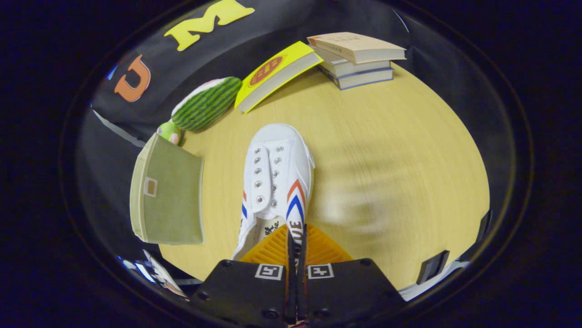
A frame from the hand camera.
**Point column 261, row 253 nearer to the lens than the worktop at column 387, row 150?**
Yes.

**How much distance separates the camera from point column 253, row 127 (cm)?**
33.7 cm.

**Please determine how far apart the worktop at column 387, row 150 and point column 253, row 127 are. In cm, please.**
29.4 cm.

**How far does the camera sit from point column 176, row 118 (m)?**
0.334 m.

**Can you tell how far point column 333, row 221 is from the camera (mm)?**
184 mm.

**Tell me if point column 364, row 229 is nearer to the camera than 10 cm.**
No.

